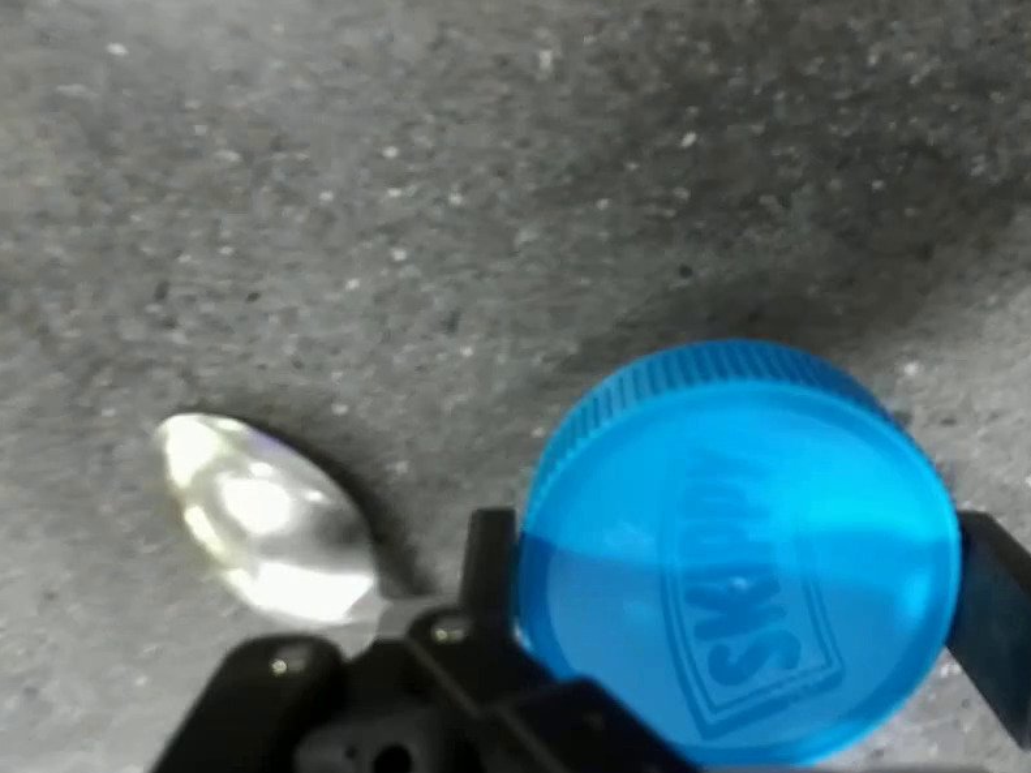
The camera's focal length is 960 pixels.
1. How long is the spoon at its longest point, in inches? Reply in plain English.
The estimate for the length of the spoon is 2.2 inches.
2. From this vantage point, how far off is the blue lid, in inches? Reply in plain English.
The estimated depth of the blue lid from the camera is 6.0 inches.
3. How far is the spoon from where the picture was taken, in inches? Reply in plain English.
From the lens, the spoon is about 7.9 inches away.
